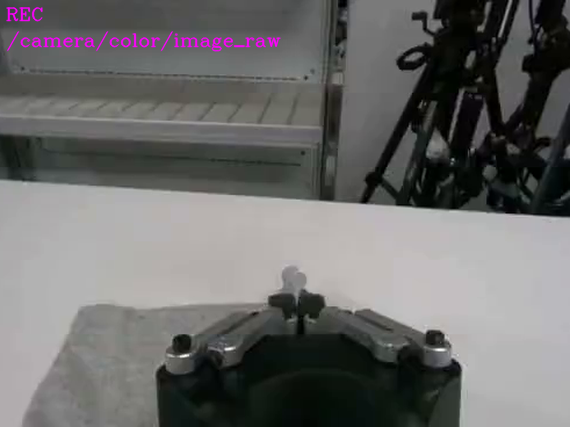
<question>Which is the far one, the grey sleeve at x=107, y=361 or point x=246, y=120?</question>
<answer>point x=246, y=120</answer>
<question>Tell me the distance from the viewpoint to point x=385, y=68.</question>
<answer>994 mm</answer>
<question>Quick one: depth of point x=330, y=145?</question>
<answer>611 mm</answer>
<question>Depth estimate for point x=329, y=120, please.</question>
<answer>584 mm</answer>
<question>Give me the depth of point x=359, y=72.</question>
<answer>1001 mm</answer>
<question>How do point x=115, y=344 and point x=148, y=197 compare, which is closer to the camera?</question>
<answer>point x=115, y=344</answer>
